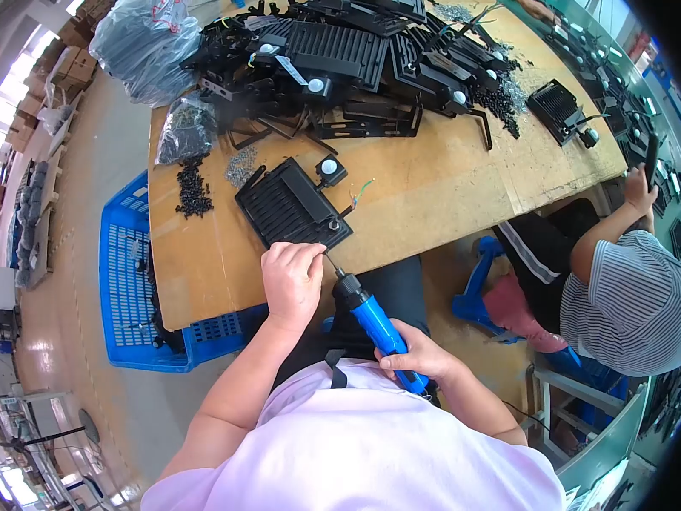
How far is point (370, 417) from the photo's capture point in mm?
248

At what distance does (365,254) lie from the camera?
418 millimetres

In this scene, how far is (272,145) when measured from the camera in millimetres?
471

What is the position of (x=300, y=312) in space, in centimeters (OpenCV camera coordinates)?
(-5.1, 7.5, 33.7)

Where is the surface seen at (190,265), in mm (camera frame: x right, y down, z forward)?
(-288, 19, 450)

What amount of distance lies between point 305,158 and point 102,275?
79.2 centimetres

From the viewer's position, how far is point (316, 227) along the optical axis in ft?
1.338

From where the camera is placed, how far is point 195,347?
0.517 meters

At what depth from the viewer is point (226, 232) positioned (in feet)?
1.478

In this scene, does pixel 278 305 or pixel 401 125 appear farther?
pixel 401 125

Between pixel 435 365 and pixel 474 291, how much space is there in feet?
2.478

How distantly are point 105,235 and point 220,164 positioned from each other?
63.8 cm

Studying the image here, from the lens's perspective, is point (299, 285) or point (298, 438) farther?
point (299, 285)

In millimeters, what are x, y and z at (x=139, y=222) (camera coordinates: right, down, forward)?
(-808, -142, 827)

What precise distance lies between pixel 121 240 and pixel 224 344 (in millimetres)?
590

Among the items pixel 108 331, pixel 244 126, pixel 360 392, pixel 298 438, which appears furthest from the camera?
pixel 108 331

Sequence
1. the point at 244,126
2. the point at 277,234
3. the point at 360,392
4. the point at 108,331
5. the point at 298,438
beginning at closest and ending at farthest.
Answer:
the point at 298,438 < the point at 360,392 < the point at 277,234 < the point at 244,126 < the point at 108,331

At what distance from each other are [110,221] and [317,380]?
933 millimetres

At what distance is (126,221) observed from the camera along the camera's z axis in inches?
30.10

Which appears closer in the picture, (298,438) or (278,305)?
(298,438)

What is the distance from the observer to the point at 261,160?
1.524ft

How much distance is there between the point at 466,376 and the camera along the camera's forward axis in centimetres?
33.6

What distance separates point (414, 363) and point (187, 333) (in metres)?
0.471
